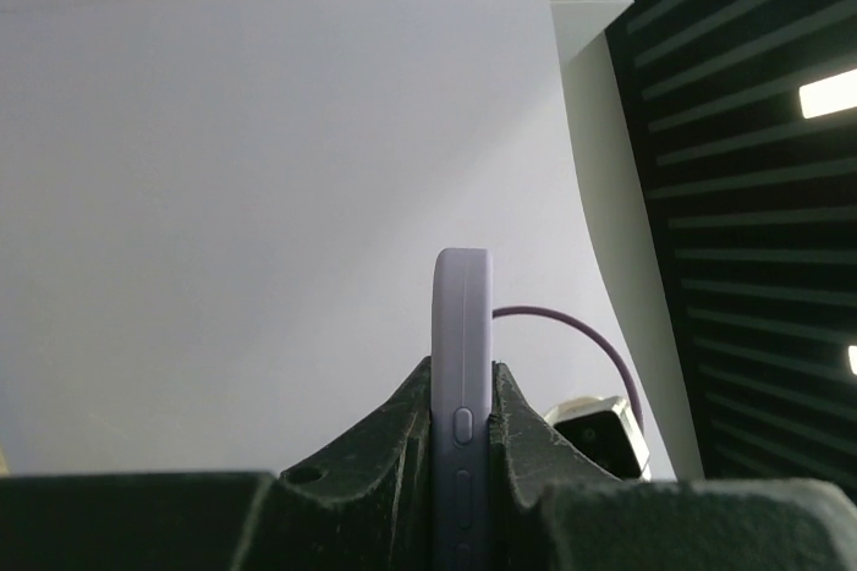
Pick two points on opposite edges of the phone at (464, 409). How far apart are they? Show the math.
Actual size ≈ 1.1 cm
Edge pixels: (432, 409), (490, 409)
Size in pixels = 490 − 432 = 58 px
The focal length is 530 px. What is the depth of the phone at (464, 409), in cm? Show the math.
Distance from the camera = focal length × actual size / size in pixels = 530 × 1.1 / 58 = 10.1 cm
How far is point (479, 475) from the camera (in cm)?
9.6
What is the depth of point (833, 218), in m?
1.861
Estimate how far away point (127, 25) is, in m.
0.703
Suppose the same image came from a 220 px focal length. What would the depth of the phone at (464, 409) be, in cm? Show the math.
Distance from the camera = focal length × actual size / size in pixels = 220 × 1.1 / 58 = 4.2 cm
